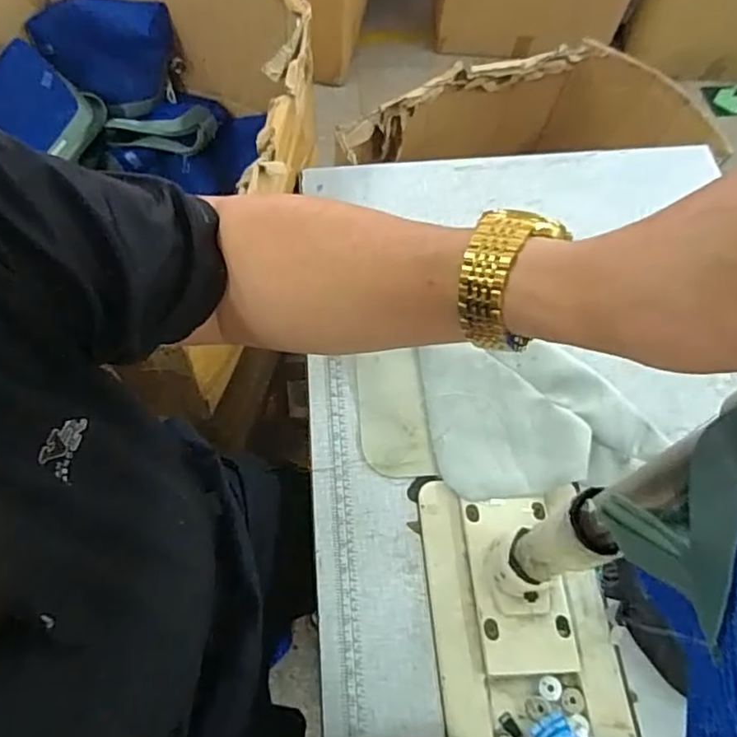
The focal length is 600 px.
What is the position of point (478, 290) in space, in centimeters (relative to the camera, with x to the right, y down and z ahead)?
(4.5, -3.3, 25.7)

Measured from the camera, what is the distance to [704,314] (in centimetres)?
20.7

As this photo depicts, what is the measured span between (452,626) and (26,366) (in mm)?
507

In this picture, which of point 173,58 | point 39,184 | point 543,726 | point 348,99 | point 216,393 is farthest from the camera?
point 348,99

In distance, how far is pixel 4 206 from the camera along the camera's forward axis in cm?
23.5

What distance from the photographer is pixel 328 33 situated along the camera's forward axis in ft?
6.404

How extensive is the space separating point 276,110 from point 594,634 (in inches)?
27.80

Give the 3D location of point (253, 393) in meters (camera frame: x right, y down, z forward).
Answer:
(-0.189, 0.040, 0.957)

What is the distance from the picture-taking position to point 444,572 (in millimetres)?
636

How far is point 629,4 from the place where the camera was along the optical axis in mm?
2147

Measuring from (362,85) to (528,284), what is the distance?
7.107ft

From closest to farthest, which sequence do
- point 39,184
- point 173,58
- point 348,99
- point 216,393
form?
point 39,184 < point 216,393 < point 173,58 < point 348,99

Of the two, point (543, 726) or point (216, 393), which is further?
point (216, 393)

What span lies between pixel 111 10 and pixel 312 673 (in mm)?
1284

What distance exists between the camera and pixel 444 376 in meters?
0.735

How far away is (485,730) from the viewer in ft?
1.869

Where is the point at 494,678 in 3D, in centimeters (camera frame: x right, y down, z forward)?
(12.2, 30.7, 60.5)

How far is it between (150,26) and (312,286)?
90.7cm

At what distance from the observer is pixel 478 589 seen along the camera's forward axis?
2.020 ft

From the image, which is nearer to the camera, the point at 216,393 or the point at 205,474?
the point at 205,474

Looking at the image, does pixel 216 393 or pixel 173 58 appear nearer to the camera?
pixel 216 393

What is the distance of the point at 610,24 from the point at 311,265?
2.380 m

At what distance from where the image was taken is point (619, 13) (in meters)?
2.171
